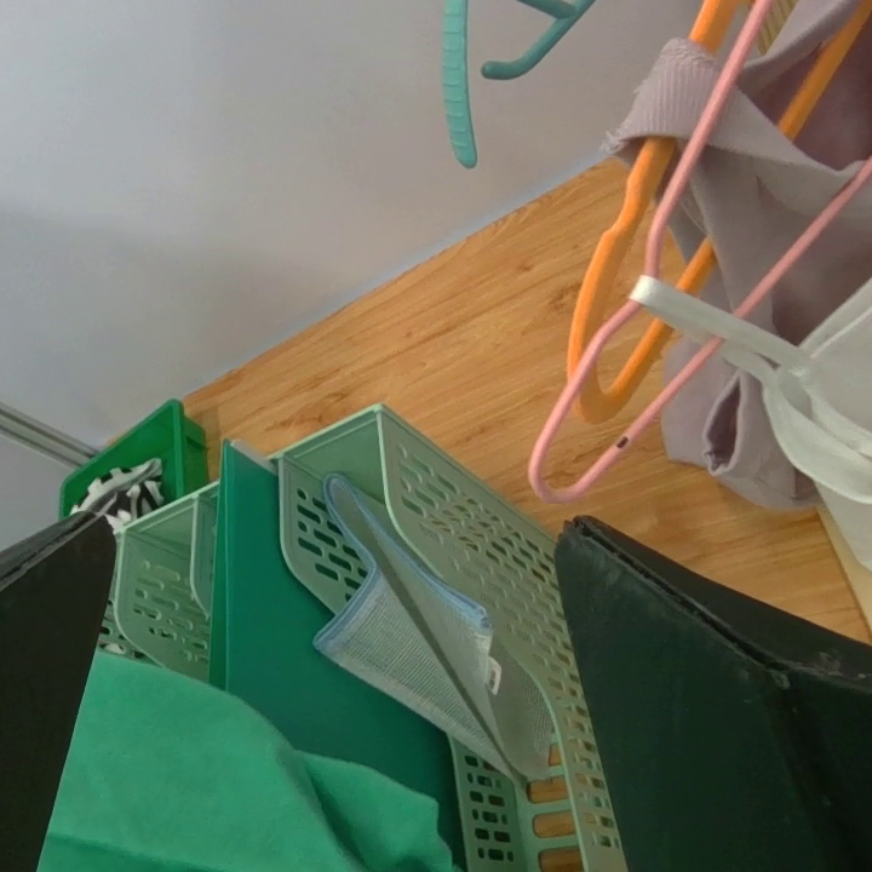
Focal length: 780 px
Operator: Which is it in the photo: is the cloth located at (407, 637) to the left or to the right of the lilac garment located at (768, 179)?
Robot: left
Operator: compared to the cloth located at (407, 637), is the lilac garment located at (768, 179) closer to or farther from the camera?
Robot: closer
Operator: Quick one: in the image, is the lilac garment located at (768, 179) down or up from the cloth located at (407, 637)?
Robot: up
